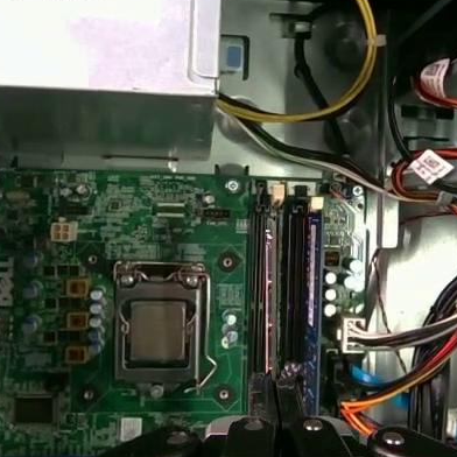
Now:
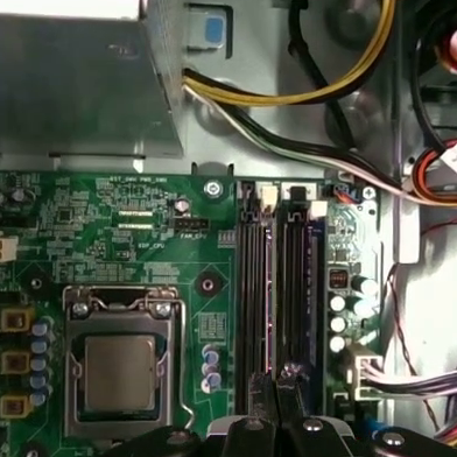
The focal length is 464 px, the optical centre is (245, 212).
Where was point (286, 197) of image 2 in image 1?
[291, 193]
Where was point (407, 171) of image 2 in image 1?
[388, 173]
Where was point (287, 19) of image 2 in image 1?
[293, 47]
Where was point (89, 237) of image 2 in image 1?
[134, 223]
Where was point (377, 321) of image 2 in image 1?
[362, 293]
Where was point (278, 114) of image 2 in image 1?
[285, 125]
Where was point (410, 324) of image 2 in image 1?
[389, 297]
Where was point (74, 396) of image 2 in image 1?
[122, 348]
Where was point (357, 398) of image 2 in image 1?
[344, 351]
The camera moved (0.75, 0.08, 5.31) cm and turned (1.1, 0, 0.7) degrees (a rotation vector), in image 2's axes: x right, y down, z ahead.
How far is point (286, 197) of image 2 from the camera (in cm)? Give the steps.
In image 1: (291, 193)
Lens distortion: small
With the camera's turn undone = (291, 193) rotated by (-1.1, 0, -0.7) degrees = (291, 201)
Parallax in x = 291 - 286 = 5 px, too small to triangulate
Depth by eye ≈ 21.0 cm
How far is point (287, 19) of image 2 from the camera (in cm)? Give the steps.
In image 1: (293, 47)
Lens distortion: small
With the camera's turn undone = (293, 47) rotated by (-1.1, 0, -0.7) degrees = (291, 56)
Parallax in y = 56 - 19 = 37 px
Pixels from centre = 56 - 212 = -156 px
Depth = (focal length * move down - pixels from centre * move ahead) / parallax = (464 * 0.08 - (-156) * 5.31) / 37 = (37.12 - (-828.36)) / 37 = 865.48 / 37 = 23.4 cm
